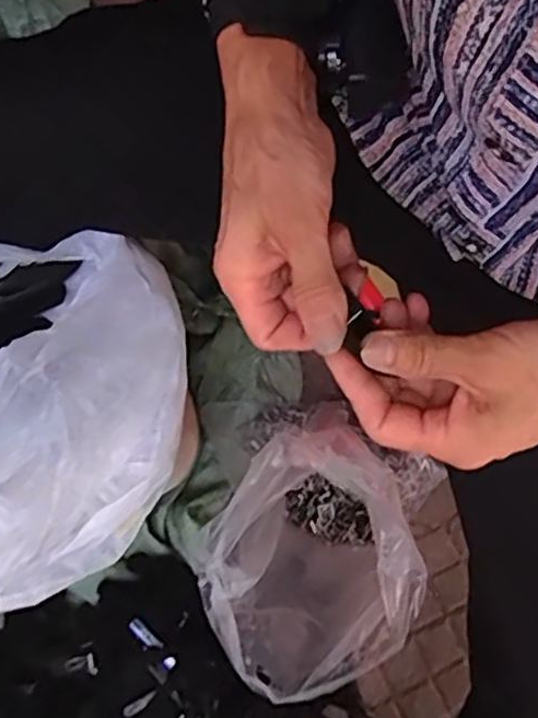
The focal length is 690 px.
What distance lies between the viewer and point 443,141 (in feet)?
0.984

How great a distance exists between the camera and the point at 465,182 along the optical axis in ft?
0.981

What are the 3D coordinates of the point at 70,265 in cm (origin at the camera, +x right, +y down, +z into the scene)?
(-13.9, -6.9, 50.6)

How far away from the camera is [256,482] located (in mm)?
483

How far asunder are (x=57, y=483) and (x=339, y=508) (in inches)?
15.39

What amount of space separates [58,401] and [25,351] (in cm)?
5.4

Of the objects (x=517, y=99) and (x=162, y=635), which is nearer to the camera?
(x=517, y=99)

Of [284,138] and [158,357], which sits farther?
[158,357]

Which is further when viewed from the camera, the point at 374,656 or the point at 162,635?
the point at 162,635

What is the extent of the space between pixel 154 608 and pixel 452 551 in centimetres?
31.3

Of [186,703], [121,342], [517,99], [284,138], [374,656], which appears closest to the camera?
[517,99]

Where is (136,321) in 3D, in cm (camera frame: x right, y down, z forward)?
(-8.2, -2.6, 44.7)

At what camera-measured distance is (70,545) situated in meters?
0.460

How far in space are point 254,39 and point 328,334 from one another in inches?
5.20

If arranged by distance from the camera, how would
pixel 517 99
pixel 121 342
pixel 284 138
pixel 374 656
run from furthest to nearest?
pixel 374 656 > pixel 121 342 > pixel 284 138 > pixel 517 99

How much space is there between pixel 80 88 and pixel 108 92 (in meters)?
0.022

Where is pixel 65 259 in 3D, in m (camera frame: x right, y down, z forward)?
(-0.141, -0.071, 0.499)

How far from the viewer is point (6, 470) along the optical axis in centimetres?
41.9

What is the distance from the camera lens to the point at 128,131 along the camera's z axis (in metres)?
0.549

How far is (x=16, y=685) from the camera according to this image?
0.742 m

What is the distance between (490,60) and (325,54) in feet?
0.391

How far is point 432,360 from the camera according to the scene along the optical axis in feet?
0.936

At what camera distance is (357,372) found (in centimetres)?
32.1
